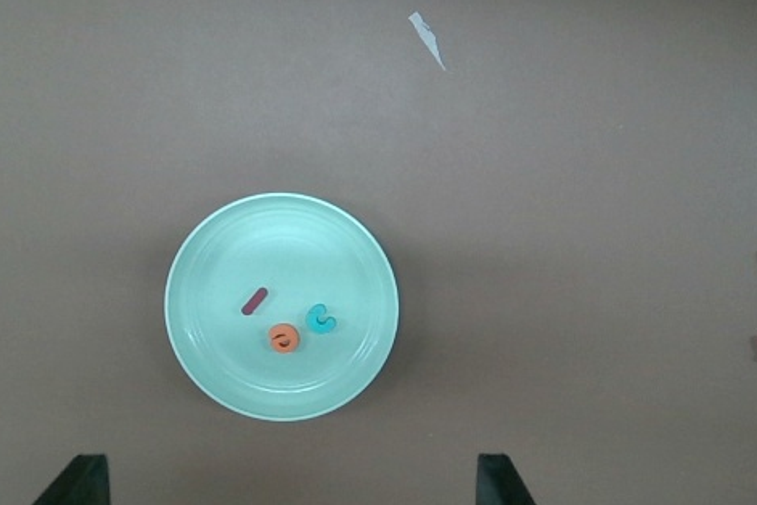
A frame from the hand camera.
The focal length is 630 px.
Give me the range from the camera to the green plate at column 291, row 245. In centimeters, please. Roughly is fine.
54cm

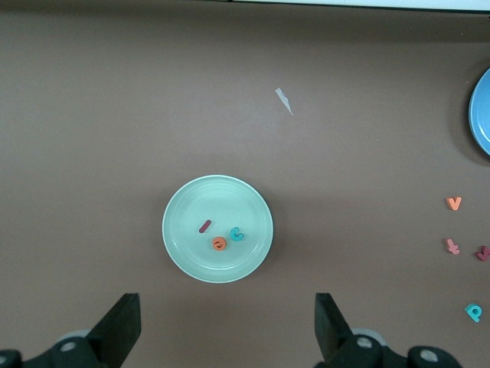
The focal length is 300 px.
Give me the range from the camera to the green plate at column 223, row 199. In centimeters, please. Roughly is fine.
54cm

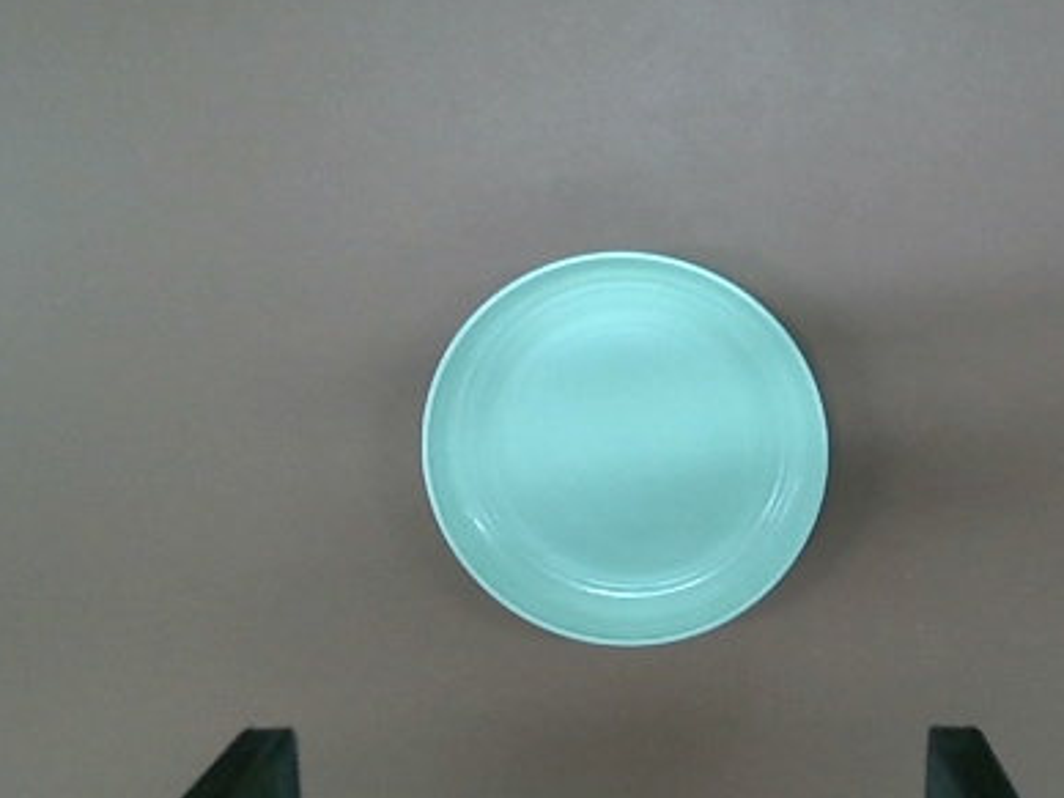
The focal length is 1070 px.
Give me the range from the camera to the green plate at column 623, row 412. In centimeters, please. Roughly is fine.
53cm

